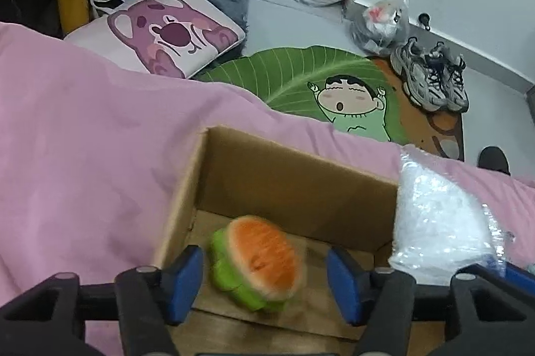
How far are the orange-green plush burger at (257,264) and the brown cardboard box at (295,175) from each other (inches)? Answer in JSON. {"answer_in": 2}
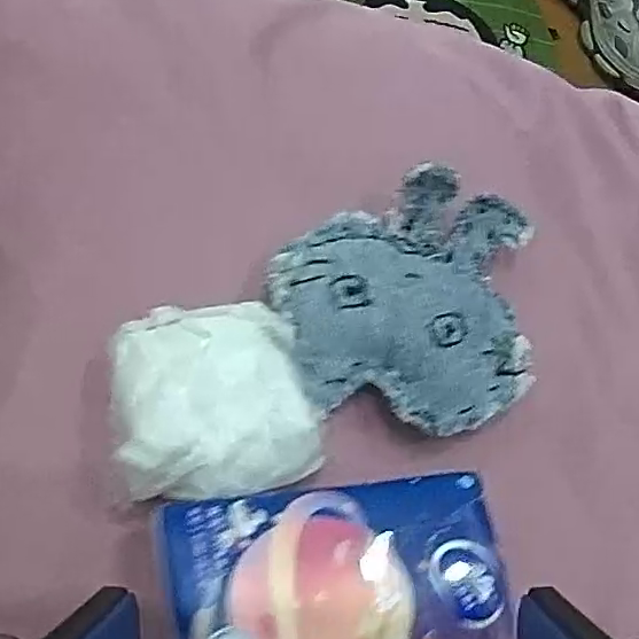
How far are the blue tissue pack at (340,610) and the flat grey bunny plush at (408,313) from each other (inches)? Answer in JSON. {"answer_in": 3}
